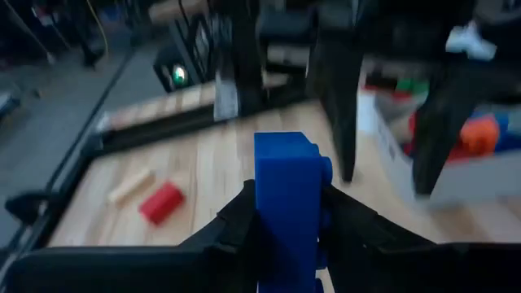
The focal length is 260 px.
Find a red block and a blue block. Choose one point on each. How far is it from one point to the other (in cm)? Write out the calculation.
Red block: pixel (159, 204), depth: about 37.6 cm
Blue block: pixel (294, 171), depth: about 7.7 cm
Difference in the image plane: about 17.3 cm
Depth difference = 37.6 - 7.7 = 29.9 cm
Straight-line distance = sqrt(difference in the image plane^2 + depth difference^2) = sqrt(17.3^2 + 29.9^2) = 34.5 cm
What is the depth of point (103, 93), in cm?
300.7
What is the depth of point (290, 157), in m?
0.076
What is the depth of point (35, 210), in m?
0.456
